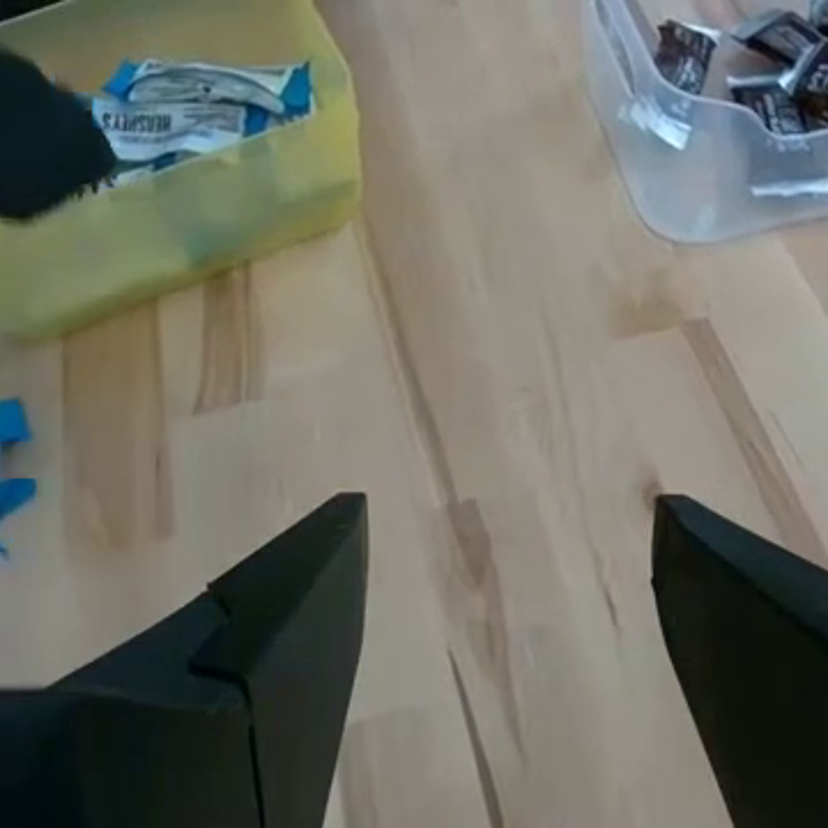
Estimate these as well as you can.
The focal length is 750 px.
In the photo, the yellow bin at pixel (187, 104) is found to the left of the gripper.
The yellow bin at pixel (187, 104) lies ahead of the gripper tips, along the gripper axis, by 0.268 m.
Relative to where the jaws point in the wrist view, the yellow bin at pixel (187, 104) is 0.067 m up.
